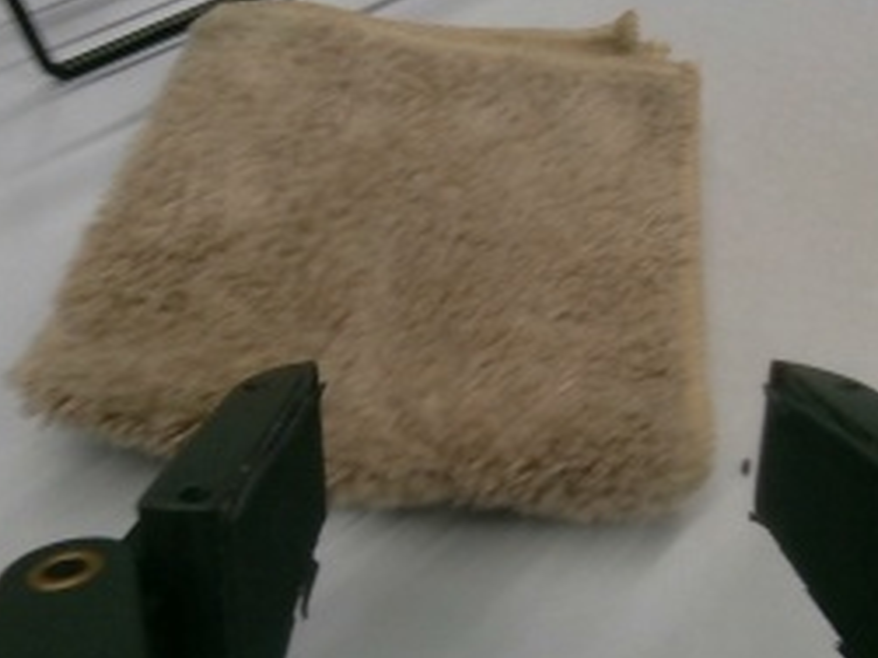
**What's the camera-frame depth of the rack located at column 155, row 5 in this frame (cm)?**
22.3 cm.

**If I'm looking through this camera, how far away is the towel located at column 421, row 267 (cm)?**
15.8 cm.

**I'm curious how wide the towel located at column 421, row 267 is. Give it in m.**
0.129 m.

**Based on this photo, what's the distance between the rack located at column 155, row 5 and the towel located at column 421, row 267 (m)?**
0.136 m.

